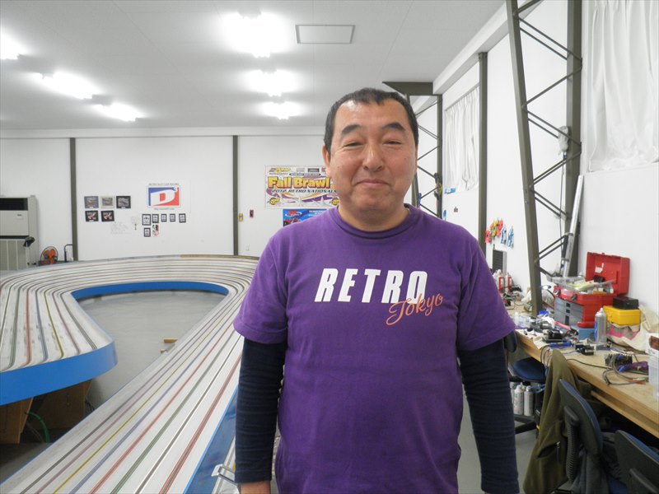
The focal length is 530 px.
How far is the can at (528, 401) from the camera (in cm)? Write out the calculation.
Endpoints: (528, 385), (528, 416)
Real size ≈ 21.8 cm
Size in the image = 416 - 385 = 31 px
Depth = focal length × real size / size in the image = 530 × 21.8 / 31 = 372.7 cm
